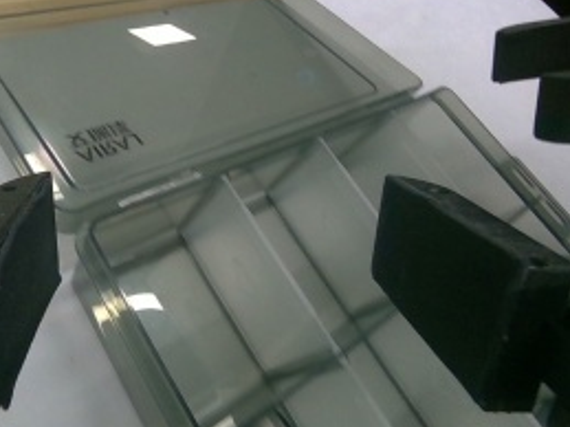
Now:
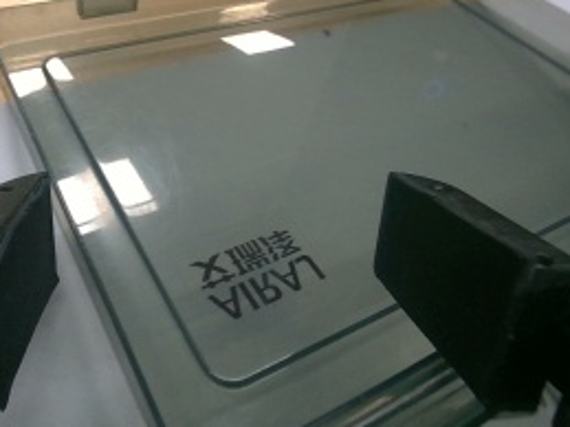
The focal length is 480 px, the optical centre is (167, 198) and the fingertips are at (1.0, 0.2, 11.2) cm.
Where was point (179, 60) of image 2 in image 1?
[61, 26]
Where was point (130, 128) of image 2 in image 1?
[29, 69]
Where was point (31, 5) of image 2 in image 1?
out of view
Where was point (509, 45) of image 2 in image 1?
[289, 25]
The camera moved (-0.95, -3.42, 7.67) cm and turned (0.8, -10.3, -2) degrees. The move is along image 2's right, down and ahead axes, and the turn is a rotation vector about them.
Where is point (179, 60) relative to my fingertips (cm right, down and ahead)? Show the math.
Same point in image 1: (61, 26)
Lens distortion: small
With the camera's turn undone = (61, 26) rotated by (-0.8, 10.3, 2) degrees = (155, 35)
Disparity in y = 35 - 60 = -25 px
Pixels from centre = 35 - 198 = -163 px
Depth = (focal length * move down - pixels from centre * move ahead) / disparity = (480 * (-3.42) - (-163) * 7.67) / (-25) = (-1641.6 - (-1250.21)) / (-25) = -391.39 / (-25) = 15.7 cm
Right of the camera = (x - centre x) * depth / focal length = (179 - 167) * 15.7 / 480 = 0.4 cm
Down from the camera = (y - centre y) * depth / focal length = (60 - 198) * 15.7 / 480 = -4.5 cm
Offset = (right, down, depth) - fingertips = (0.4, -4.5, 15.7) - (1.0, 0.2, 11.2) = (-0.6, -4.7, 4.5) cm
Between the fingers? no
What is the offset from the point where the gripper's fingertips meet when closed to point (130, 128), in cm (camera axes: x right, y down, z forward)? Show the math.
Same point in image 1: (29, 69)
Lens distortion: small
With the camera's turn undone = (29, 69) rotated by (-0.8, 10.3, 2) degrees = (123, 77)
Disparity in y = 77 - 128 = -51 px
Pixels from centre = 77 - 198 = -121 px
Depth = (focal length * move down - pixels from centre * move ahead) / disparity = (480 * (-3.42) - (-121) * 7.67) / (-51) = (-1641.6 - (-928.07)) / (-51) = -713.53 / (-51) = 14.0 cm
Right of the camera = (x - centre x) * depth / focal length = (130 - 167) * 14.0 / 480 = -1.1 cm
Down from the camera = (y - centre y) * depth / focal length = (128 - 198) * 14.0 / 480 = -2.0 cm
Offset = (right, down, depth) - fingertips = (-1.1, -2.0, 14.0) - (1.0, 0.2, 11.2) = (-2.1, -2.2, 2.8) cm
Between the fingers? no
